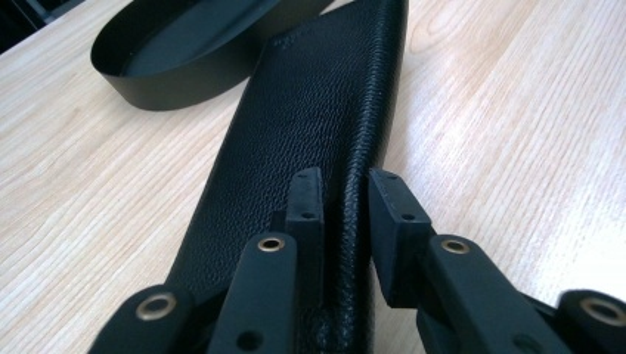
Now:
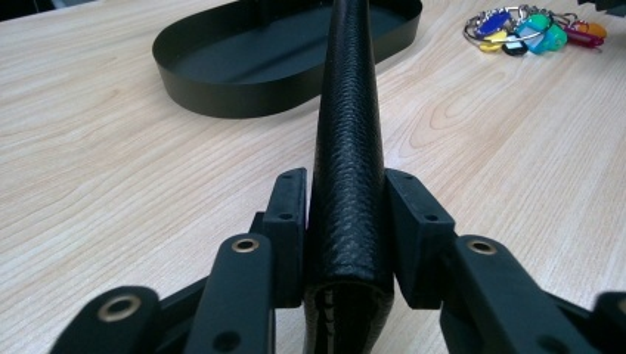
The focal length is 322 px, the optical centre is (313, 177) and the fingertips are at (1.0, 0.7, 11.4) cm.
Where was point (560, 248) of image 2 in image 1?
[595, 170]
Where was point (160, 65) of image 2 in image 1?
[104, 74]
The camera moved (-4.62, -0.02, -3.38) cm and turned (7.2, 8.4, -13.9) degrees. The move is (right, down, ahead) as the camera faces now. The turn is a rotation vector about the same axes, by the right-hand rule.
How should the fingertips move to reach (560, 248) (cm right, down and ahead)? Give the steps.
Match in image 1: (595, 170)
Lens distortion: small
Corrected for the turn = (595, 170) rotated by (-7.2, -8.4, 13.9) degrees = (514, 266)
Disparity in x = 514 - 560 = -46 px
Pixels from centre = 514 - 313 = 201 px
Depth = (focal length * move right - pixels from centre * move ahead) / disparity = (322 * (-4.62) - 201 * (-3.38)) / (-46) = (-1487.64 - (-679.38)) / (-46) = -808.26 / (-46) = 17.6 cm
Right of the camera: about 13.7 cm
Down from the camera: about 3.9 cm
From the fingertips = (right, down, depth) - fingertips = (13.7, 3.9, 17.6) - (1.0, 0.7, 11.4) = (12.7, 3.2, 6.2) cm
Is that point where the fingertips would close? no
